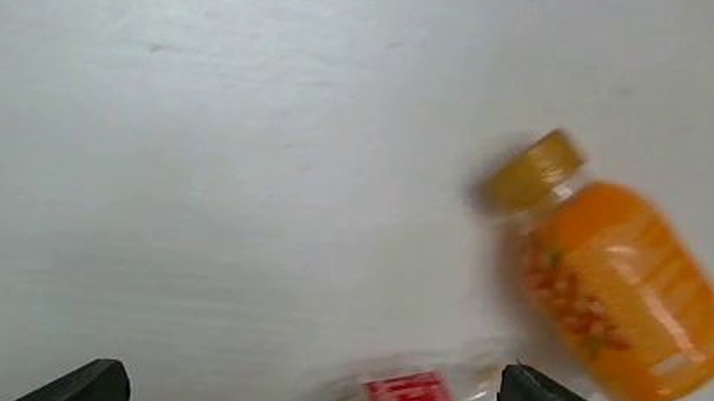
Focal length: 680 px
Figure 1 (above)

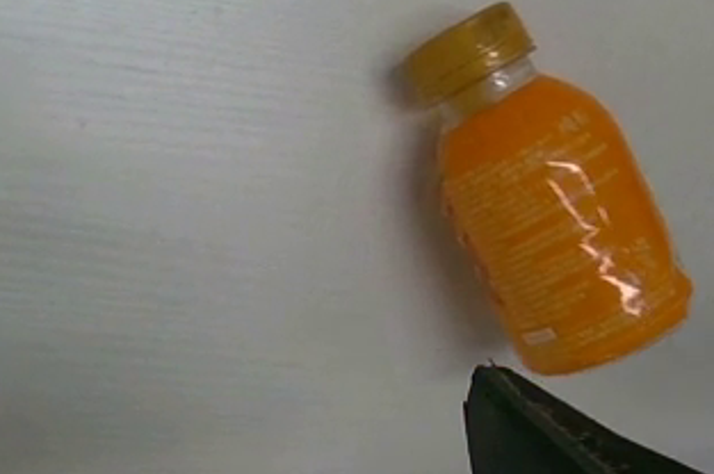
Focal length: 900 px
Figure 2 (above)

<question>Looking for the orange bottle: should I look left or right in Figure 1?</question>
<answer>right</answer>
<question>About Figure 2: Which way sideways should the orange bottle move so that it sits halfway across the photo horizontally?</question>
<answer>left</answer>
